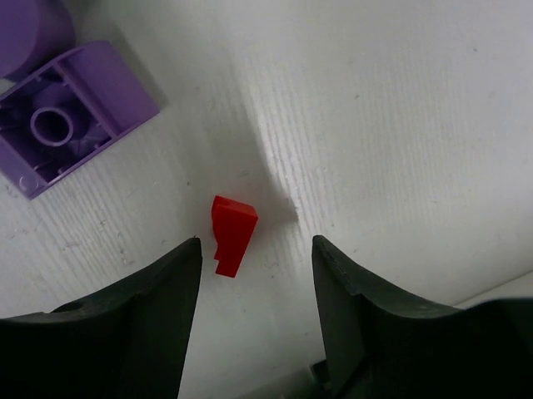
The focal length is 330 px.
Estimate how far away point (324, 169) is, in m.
0.161
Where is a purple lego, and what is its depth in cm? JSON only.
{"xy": [67, 125], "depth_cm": 11.9}
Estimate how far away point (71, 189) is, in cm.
14.1
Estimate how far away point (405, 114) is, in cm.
16.0
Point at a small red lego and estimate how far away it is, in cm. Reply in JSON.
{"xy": [231, 233], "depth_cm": 14.7}
